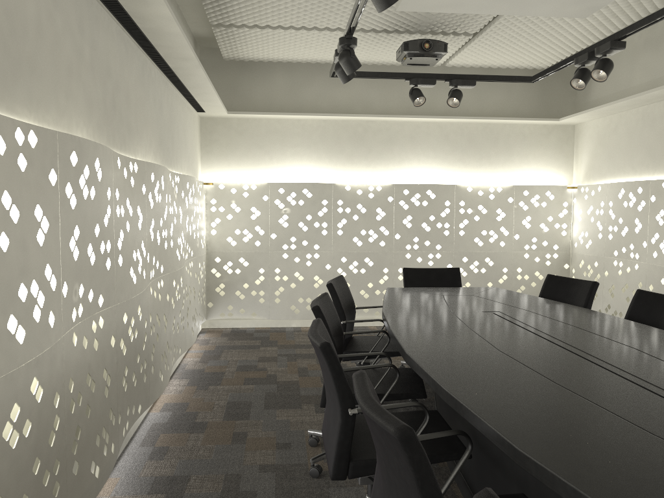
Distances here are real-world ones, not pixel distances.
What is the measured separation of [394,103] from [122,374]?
395cm

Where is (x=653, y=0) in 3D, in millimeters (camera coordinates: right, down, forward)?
(2023, -1563, 3613)

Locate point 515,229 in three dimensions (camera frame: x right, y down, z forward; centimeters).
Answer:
(180, -19, 565)

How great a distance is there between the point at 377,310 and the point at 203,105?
2.48 meters

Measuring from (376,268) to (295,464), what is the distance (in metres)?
3.07

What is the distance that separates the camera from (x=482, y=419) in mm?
1427

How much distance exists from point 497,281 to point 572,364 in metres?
3.83

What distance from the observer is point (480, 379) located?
1.75 m

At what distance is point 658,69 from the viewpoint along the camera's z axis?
4501 mm

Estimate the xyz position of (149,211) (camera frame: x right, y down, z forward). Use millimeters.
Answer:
(-972, -199, 3062)

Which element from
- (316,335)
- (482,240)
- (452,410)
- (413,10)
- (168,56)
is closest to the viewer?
(316,335)

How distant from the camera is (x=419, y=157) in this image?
5659 millimetres

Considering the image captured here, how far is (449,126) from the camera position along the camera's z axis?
18.6 ft

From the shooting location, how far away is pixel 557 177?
5796mm

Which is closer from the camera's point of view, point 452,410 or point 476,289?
point 452,410

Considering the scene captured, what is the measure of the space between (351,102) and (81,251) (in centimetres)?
396

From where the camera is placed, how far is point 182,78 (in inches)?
150

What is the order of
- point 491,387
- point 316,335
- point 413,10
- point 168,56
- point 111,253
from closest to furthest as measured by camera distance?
point 491,387 → point 316,335 → point 111,253 → point 413,10 → point 168,56

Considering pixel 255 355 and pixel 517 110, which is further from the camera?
pixel 517 110

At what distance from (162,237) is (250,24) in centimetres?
176

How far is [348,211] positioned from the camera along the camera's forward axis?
5630mm

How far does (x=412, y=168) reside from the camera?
566 cm

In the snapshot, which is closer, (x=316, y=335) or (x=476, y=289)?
(x=316, y=335)
